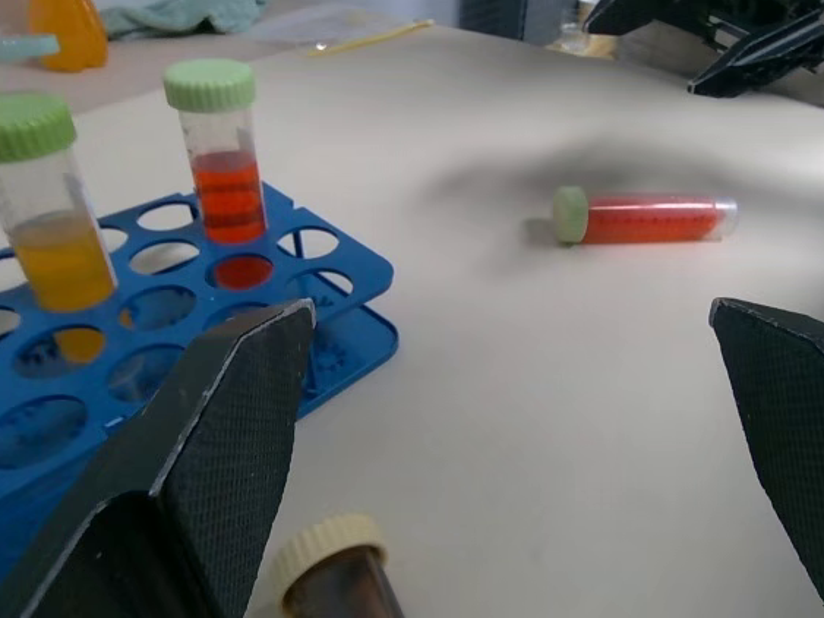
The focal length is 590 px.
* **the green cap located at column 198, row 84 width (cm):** 3
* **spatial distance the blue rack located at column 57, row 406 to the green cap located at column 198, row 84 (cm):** 12
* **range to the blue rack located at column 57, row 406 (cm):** 18
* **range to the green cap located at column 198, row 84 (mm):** 212
